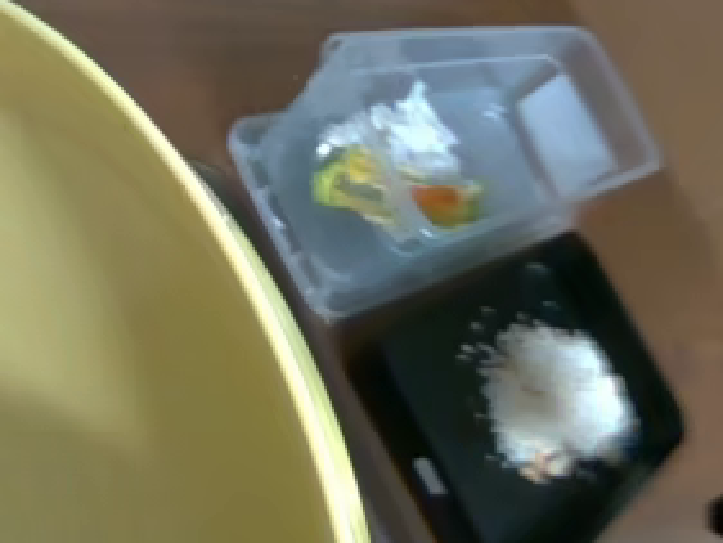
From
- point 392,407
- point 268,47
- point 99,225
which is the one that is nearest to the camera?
point 99,225

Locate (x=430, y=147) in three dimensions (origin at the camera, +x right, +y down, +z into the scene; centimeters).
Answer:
(4.7, -8.4, 57.8)

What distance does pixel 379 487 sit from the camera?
0.474 meters

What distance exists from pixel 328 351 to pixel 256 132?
0.484 ft

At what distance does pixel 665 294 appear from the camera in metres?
0.799

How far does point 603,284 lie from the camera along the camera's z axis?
0.662m

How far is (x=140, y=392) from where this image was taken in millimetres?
148

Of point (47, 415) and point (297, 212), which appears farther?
point (297, 212)

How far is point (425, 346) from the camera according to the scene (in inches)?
21.91

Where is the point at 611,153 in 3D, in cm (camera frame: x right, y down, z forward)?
(19.7, -9.3, 66.9)

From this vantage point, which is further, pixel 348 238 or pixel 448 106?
pixel 448 106

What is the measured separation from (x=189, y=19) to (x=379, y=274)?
0.681 ft

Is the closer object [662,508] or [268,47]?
[268,47]

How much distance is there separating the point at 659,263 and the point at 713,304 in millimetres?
89

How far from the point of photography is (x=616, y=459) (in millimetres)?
631

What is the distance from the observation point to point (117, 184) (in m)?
0.144

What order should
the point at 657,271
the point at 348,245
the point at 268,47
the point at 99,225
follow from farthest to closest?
the point at 657,271 → the point at 268,47 → the point at 348,245 → the point at 99,225

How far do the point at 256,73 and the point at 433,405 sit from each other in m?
0.251

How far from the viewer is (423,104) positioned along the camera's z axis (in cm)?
58.1

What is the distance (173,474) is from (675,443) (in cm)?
56.5

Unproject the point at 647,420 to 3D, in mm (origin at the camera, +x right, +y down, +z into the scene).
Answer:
(228, 119, 663)

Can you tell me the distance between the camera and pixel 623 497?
0.566m

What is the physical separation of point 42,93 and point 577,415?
1.786 feet
